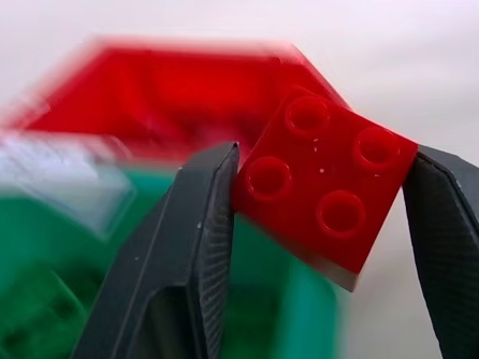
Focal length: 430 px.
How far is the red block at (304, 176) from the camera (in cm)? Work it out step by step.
Actual size: about 3.2 cm
Edge pixels: (251, 150), (385, 217)
Apparent size = sqrt((385 - 251)^2 + (217 - 150)^2) = 150 px
Depth = focal length * actual size / apparent size = 430 * 3.2 / 150 = 9.2 cm
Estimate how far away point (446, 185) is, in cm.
7.5
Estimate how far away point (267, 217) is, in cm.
8.8
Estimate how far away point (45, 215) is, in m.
0.191
